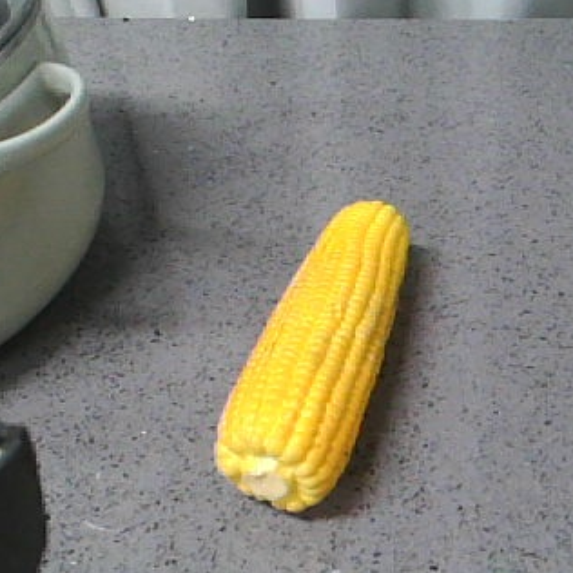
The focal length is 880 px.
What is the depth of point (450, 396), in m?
0.375
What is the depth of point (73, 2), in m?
0.682
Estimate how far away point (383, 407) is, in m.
0.372
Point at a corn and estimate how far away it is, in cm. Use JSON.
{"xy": [289, 425], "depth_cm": 31.4}
